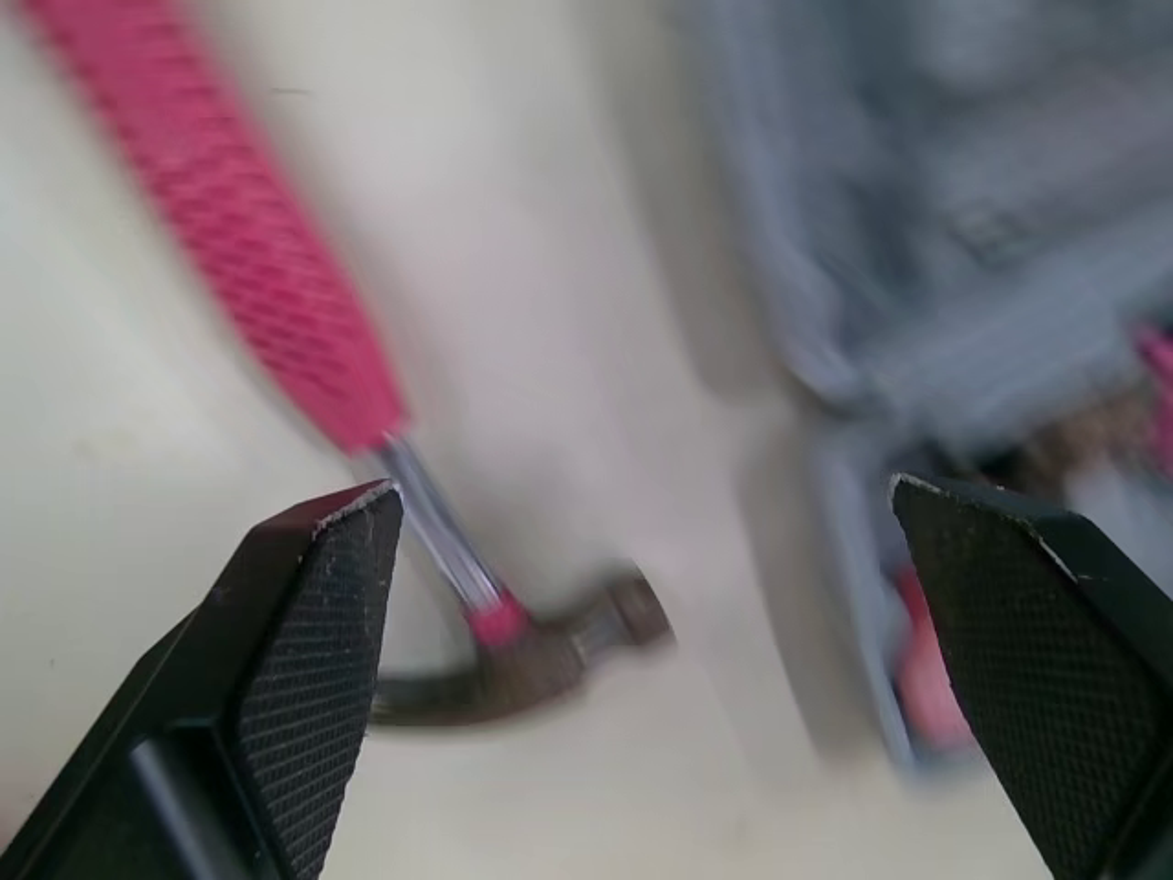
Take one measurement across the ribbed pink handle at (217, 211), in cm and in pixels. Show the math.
Actual size ≈ 1.9 cm
Endpoints: (179, 237), (276, 172)
Size in the image = √((276 − 179)² + (237 − 172)²) = 117 px
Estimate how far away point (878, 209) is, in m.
0.14
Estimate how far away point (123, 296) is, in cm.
12.3
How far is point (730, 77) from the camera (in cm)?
11.9
